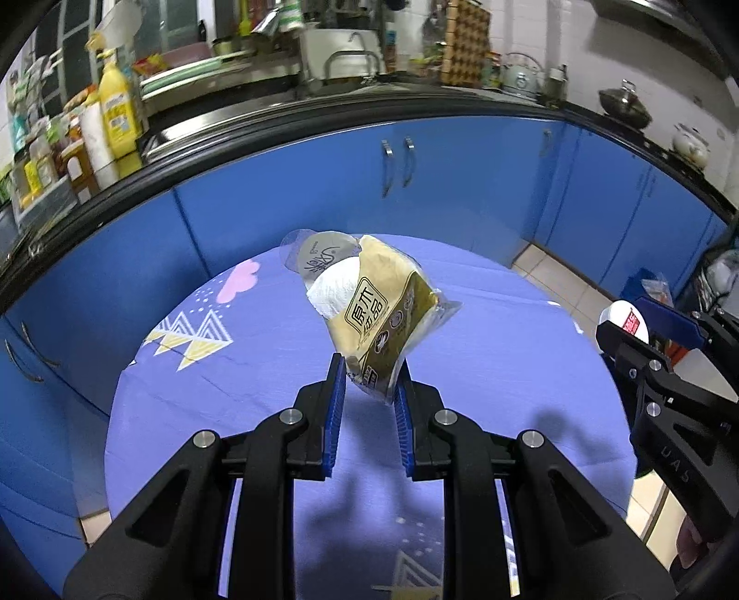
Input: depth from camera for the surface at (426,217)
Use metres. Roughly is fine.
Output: 0.65 metres.
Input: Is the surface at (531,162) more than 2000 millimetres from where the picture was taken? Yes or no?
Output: No.
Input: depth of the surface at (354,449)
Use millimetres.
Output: 212 millimetres.
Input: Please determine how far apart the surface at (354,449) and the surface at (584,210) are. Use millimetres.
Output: 1448 millimetres.
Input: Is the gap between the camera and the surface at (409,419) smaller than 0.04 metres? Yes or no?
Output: No.
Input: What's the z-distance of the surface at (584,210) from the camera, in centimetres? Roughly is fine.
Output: 104 centimetres.
